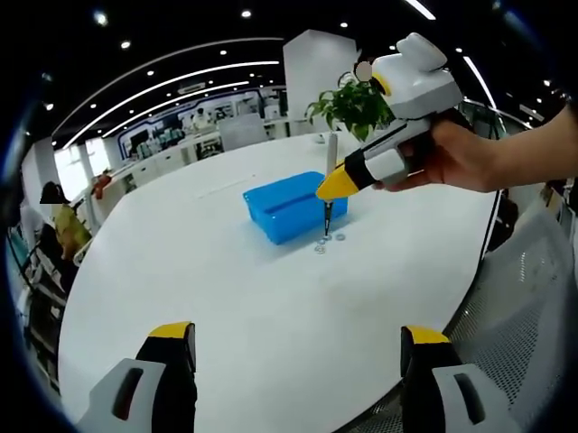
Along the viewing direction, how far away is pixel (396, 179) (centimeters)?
15.4 centimeters
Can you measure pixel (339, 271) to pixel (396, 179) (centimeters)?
14.1 centimeters
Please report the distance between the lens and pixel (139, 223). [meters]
0.419 meters
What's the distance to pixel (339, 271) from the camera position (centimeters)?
24.7 centimeters
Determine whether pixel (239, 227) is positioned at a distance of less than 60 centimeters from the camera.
yep
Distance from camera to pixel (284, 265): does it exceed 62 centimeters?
nope
